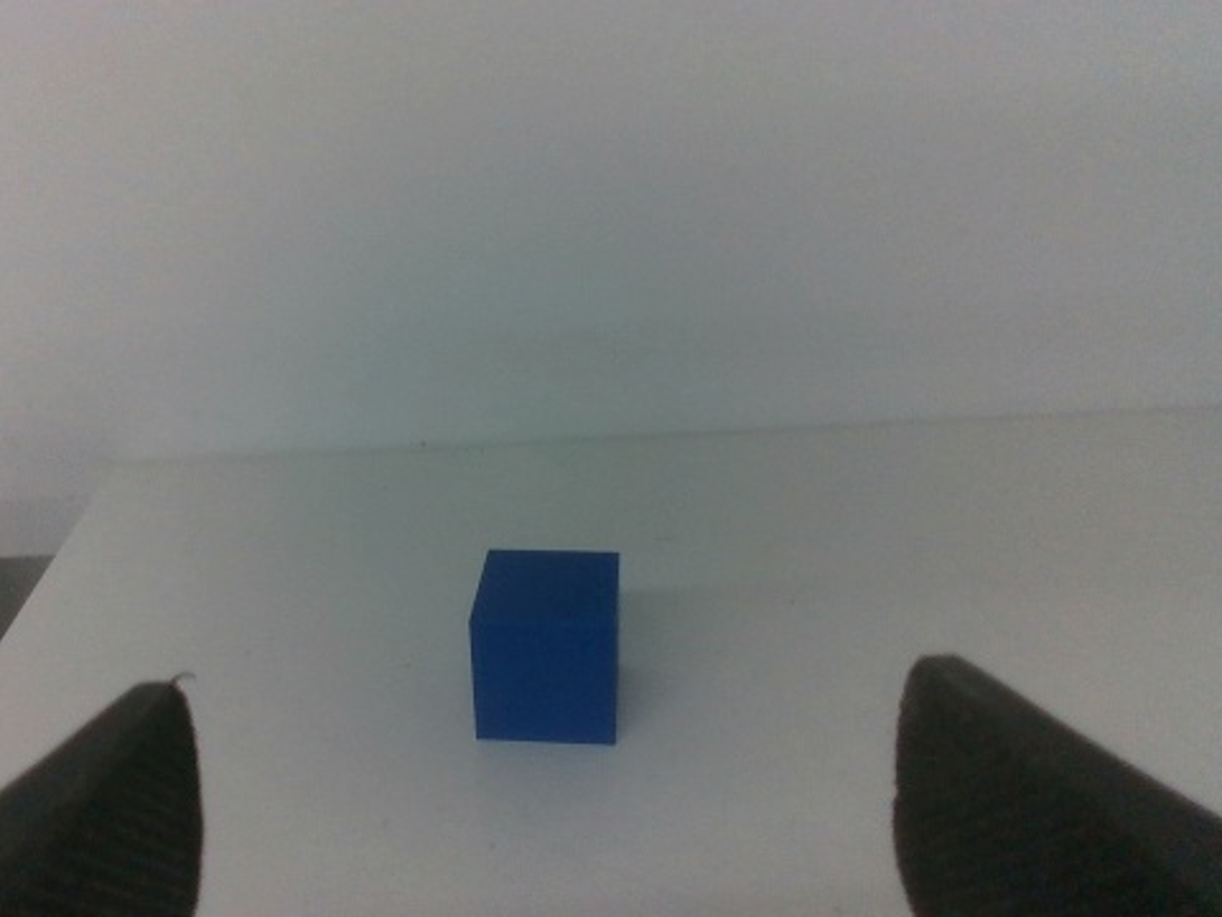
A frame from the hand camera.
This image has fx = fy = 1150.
Operator: Can you estimate how wide the blue cube @ <548, 645> actually is? Answer in centimetres. No need to be exact. Just the number.
Robot: 5
Operator: What's the depth to the blue cube @ <548, 645>? Answer in centimetres. No need to be exact. Just the number.
Robot: 40
